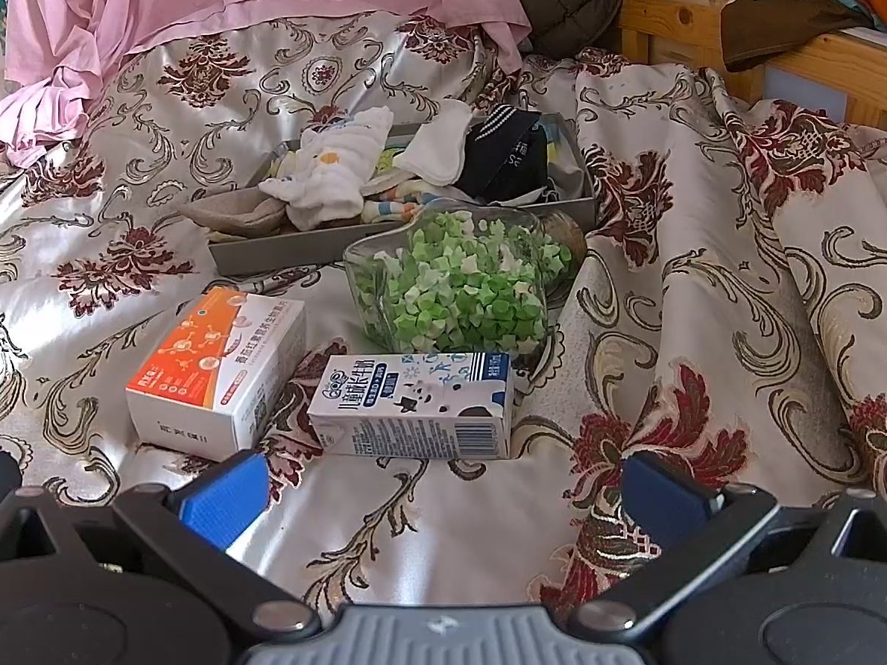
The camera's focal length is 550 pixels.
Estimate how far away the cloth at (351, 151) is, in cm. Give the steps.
Actual size ≈ 13.7 cm
Edge pixels: (290, 221), (389, 109)
Size in the image = √((389 - 290)² + (221 - 109)²) = 149 px
Depth = focal length · actual size / size in the image = 550 · 13.7 / 149 = 50.6 cm
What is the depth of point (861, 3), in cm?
35.9
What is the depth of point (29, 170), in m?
0.570
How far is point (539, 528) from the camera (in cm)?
25.7
